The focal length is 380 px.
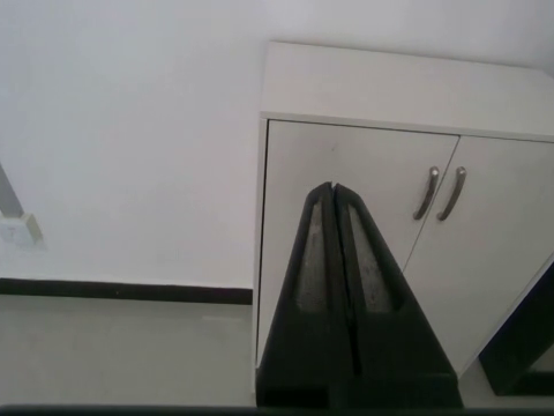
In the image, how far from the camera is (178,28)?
0.59 meters

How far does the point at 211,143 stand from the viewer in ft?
2.34

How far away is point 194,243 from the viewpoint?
0.88 metres

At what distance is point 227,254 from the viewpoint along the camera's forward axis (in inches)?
35.51

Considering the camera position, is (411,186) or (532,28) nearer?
(411,186)

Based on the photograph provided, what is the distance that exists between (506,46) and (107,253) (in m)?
0.91

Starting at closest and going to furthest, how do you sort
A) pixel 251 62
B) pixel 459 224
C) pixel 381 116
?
pixel 381 116
pixel 459 224
pixel 251 62

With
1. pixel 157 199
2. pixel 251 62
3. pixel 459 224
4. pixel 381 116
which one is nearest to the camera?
pixel 381 116

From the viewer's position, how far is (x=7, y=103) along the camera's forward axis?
0.68m

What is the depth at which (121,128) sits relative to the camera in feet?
2.29

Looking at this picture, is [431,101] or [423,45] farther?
[423,45]

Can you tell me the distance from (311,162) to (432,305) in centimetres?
37.2

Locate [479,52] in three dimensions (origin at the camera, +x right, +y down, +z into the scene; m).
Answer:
(0.335, -0.257, 0.603)

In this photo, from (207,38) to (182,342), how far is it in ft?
2.26

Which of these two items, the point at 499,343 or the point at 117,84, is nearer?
the point at 117,84

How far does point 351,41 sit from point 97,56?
406 millimetres

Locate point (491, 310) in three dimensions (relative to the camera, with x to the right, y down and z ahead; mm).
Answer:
(377, 180, 637)

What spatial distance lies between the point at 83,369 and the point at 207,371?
10.93 inches

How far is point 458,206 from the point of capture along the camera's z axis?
0.48m

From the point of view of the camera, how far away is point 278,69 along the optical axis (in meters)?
0.49

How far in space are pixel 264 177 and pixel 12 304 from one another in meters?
0.89

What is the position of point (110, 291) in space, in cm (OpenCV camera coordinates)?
(-42.4, 21.3, 98.2)

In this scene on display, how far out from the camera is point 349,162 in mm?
432
